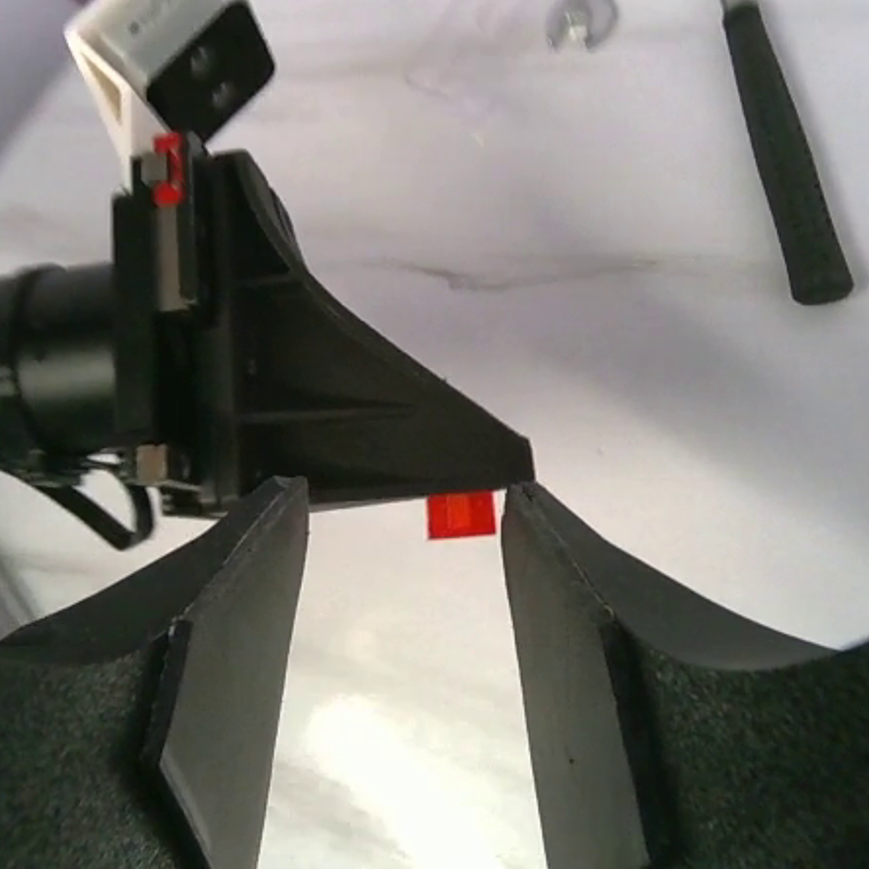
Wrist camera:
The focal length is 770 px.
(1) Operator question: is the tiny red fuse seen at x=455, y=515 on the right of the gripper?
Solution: Yes
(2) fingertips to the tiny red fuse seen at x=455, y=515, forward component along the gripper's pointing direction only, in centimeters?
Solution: 2.9
